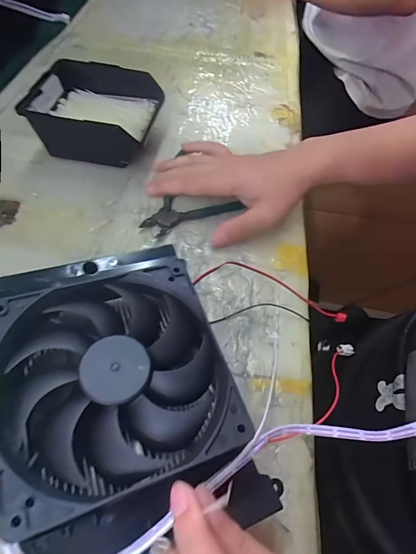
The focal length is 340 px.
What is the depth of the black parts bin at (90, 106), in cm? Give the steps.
Endpoints: (15, 105), (161, 105)
Physical span ≈ 17.6 cm
Apparent span = 161 − 15 = 146 px
Distance from the camera = focal length × physical span / apparent span = 340 × 17.6 / 146 = 41.0 cm
